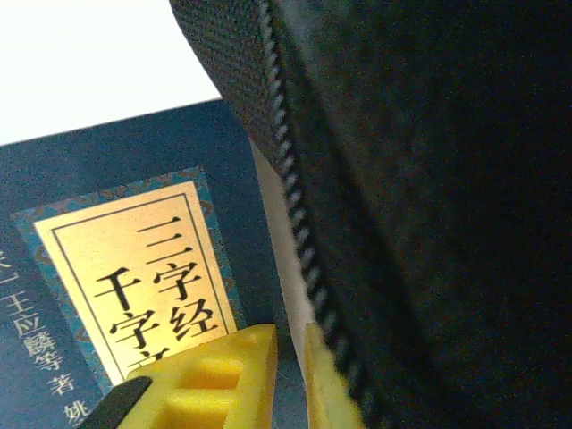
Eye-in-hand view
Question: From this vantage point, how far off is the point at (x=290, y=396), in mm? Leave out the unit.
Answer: 98

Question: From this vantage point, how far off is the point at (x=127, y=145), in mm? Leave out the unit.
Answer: 61

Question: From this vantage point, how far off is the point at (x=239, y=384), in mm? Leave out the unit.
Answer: 62

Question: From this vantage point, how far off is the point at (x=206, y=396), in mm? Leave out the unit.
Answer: 59

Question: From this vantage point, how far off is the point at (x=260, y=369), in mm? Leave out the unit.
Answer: 67

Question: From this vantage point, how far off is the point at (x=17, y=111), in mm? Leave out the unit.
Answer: 55

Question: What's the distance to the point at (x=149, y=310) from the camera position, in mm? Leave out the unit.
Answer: 72

